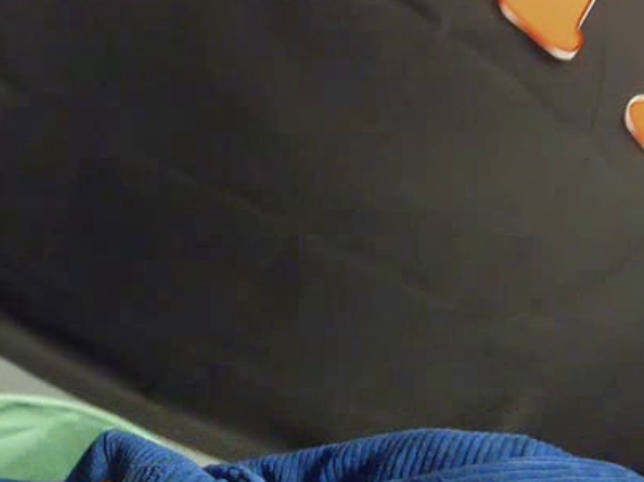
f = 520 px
Prompt: What is the depth value of point (x=574, y=181)? Round it. Reply in plain English.
Response: The range from the camera to point (x=574, y=181) is 28 inches.

Prompt: Could you estimate how far point (x=51, y=249) is from the camera? Round it. Reply in plain English.
Response: The range from the camera to point (x=51, y=249) is 30 inches.

Prompt: How far away does point (x=507, y=254) sit from the point where this was shot? Round it. Reply in plain English.
Response: As far as I can tell, point (x=507, y=254) is 31 inches from the camera.

Prompt: Where along the depth axis is point (x=72, y=5), counting from the camera? Round it. Reply in plain English.
Response: Point (x=72, y=5) lies at roughly 21 inches from the camera.

Prompt: Tell me which of point (x=433, y=342) and point (x=11, y=2) is more distant from the lens. Reply in plain English.
Response: Given point (x=433, y=342) and point (x=11, y=2), the farther one from the lens is point (x=433, y=342).

Prompt: What's the 3D distance point (x=574, y=181) to point (x=72, y=5)? Round it. Reply in plain English.
Response: The estimated distance from point (x=72, y=5) to point (x=574, y=181) is 30 inches.

